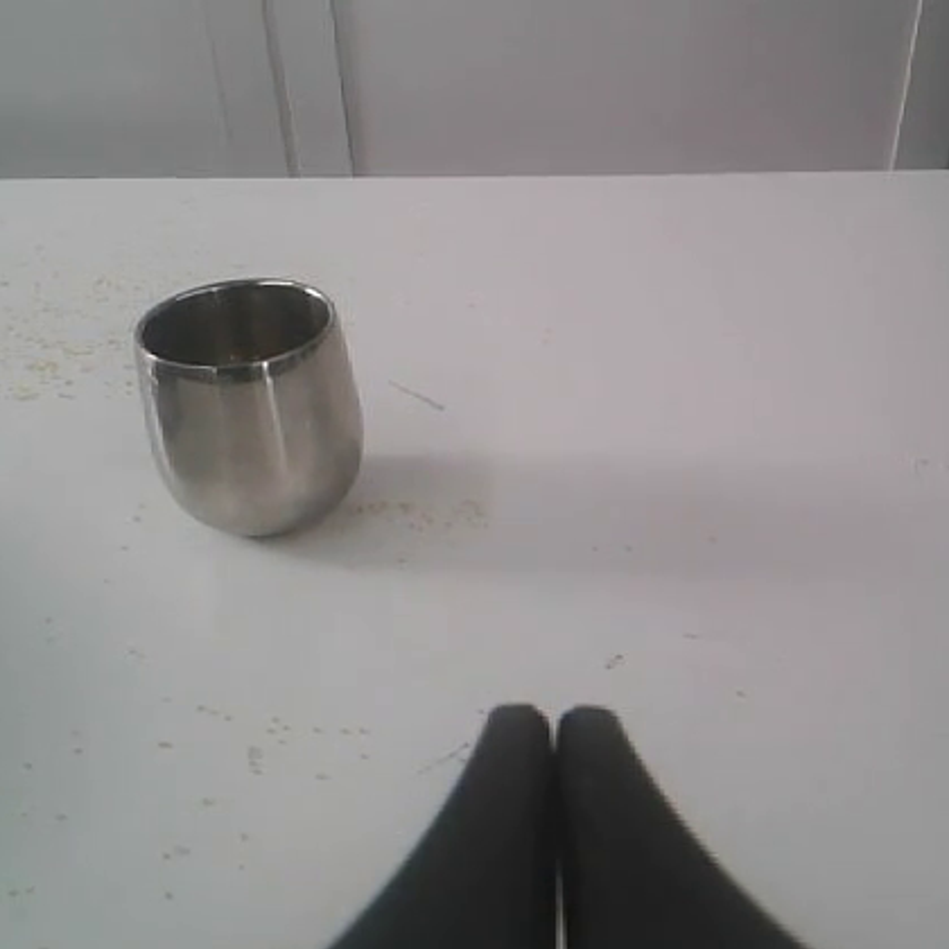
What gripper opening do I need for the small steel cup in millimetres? Roughly 71 mm.
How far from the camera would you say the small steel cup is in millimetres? Roughly 362 mm.
